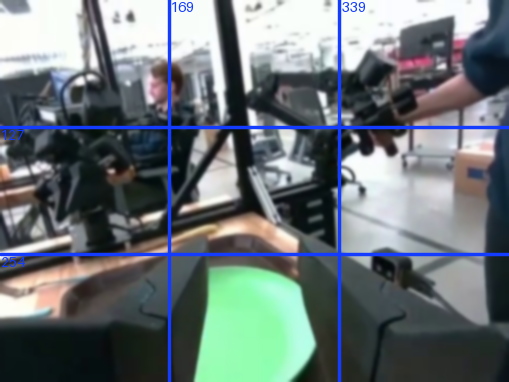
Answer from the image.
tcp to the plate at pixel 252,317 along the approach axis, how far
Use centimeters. Approximately 27.3 centimeters
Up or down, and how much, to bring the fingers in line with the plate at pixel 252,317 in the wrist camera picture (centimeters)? 25.1 centimeters down
